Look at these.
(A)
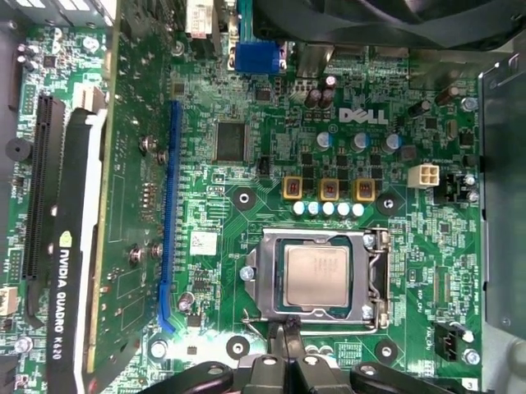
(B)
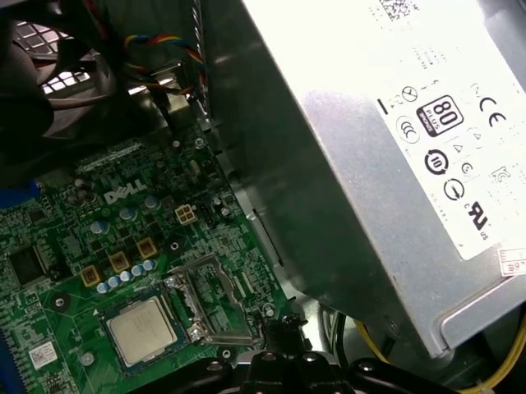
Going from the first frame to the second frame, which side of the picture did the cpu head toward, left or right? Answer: Left
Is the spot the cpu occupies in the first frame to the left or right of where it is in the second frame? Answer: Right
